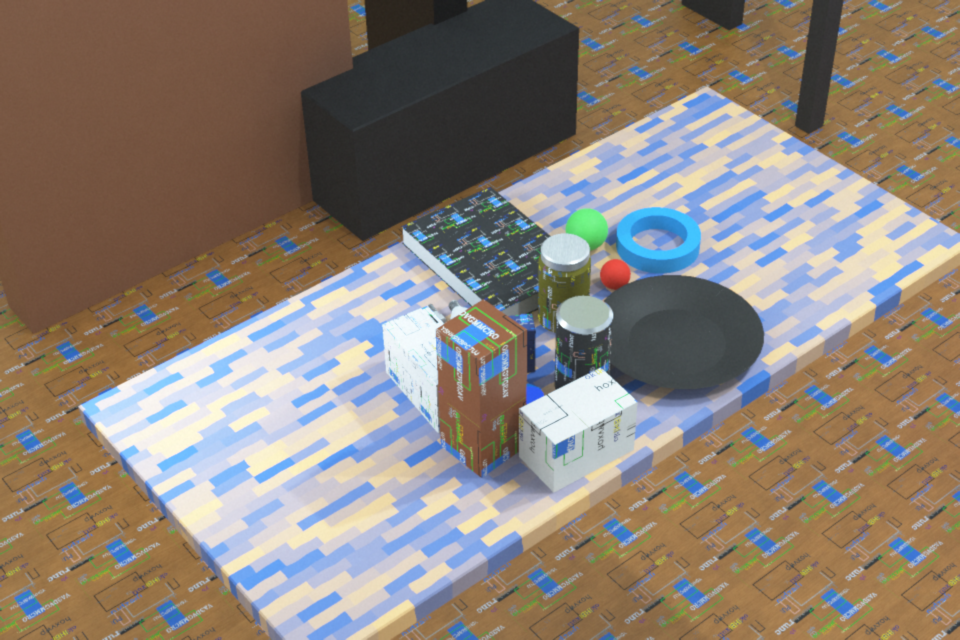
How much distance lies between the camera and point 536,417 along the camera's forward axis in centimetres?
168.9

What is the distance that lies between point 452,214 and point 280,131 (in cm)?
151.7

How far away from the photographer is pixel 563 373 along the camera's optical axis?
1791 millimetres

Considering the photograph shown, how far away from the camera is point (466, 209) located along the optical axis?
6.744ft

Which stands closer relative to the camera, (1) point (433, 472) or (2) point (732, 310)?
(1) point (433, 472)

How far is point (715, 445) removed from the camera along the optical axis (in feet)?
9.976

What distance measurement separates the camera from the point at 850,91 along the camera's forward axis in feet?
13.062

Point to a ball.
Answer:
(615, 274)

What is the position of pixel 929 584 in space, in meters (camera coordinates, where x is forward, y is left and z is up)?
(2.773, -0.823, -0.484)

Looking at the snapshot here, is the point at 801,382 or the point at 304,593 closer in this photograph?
the point at 304,593

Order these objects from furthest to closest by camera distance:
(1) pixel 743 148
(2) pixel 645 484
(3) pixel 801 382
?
1. (3) pixel 801 382
2. (2) pixel 645 484
3. (1) pixel 743 148

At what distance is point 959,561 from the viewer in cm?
281.1

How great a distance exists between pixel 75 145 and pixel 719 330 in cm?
171.4

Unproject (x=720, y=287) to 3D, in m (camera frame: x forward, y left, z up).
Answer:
(1.936, -0.308, 0.042)

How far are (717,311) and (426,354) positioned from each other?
0.399 m

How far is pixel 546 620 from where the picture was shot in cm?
272.7

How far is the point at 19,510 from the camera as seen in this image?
9.653 feet

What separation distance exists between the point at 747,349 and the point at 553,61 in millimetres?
1909
